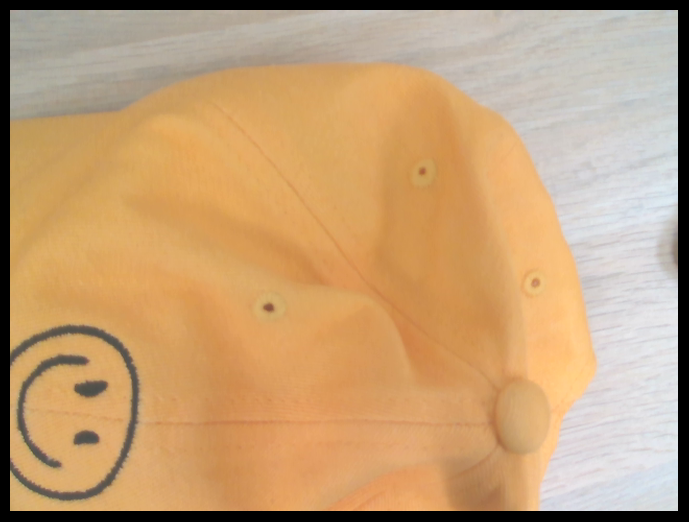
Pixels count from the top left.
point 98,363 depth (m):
0.145
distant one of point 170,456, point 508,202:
point 508,202
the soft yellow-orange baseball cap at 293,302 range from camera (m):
0.151
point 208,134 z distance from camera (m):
0.156
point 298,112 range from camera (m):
0.163
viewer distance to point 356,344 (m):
0.149
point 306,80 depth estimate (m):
0.168
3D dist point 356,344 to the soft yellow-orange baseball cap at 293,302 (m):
0.018
